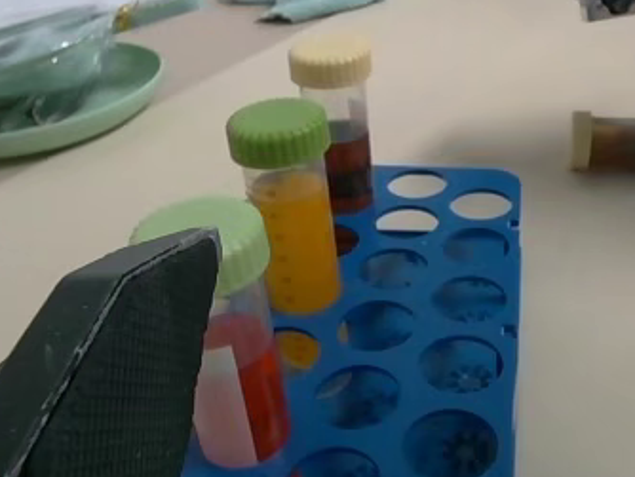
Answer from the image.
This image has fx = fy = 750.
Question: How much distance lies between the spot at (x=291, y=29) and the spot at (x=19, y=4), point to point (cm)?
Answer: 24.9

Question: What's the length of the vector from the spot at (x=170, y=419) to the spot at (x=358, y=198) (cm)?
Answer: 24.8

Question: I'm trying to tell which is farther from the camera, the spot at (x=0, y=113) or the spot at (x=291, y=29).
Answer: spot at (x=291, y=29)

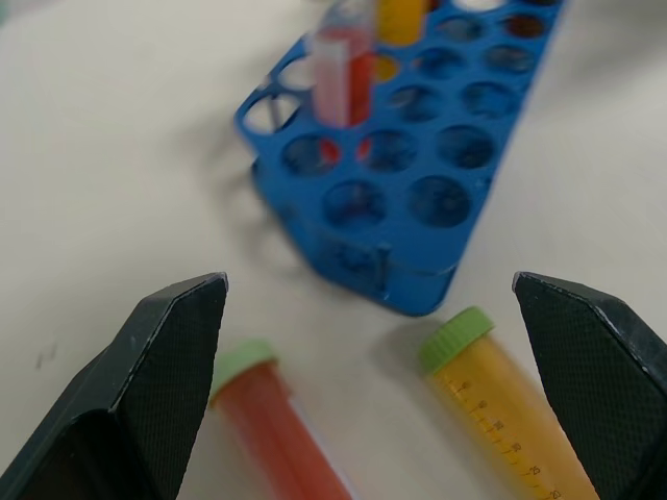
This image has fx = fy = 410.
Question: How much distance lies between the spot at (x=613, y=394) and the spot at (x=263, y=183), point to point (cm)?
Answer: 20.0

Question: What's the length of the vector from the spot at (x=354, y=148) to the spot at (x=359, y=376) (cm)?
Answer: 10.3

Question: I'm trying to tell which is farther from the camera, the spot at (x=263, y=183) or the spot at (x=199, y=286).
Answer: spot at (x=263, y=183)

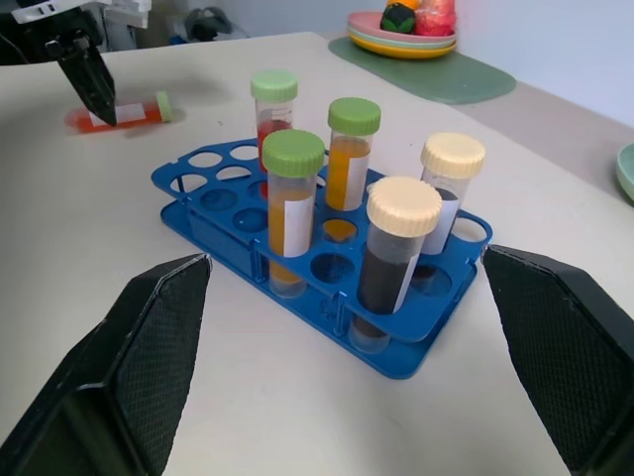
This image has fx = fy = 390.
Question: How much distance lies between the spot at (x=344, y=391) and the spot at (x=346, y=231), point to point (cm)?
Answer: 10.6

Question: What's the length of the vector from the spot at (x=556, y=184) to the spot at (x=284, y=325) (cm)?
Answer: 34.1

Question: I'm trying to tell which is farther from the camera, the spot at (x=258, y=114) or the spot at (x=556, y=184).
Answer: spot at (x=556, y=184)

